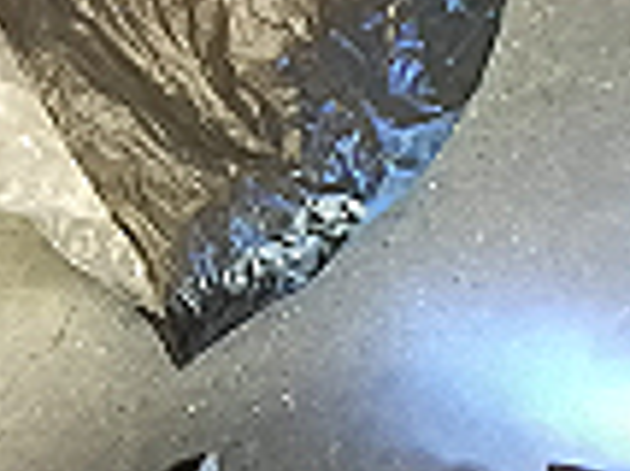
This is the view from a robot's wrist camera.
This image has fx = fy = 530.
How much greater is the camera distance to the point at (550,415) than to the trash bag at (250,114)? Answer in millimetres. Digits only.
418
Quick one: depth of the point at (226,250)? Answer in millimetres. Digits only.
259
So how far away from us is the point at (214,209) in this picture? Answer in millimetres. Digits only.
250
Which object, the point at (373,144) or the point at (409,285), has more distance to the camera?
point at (409,285)
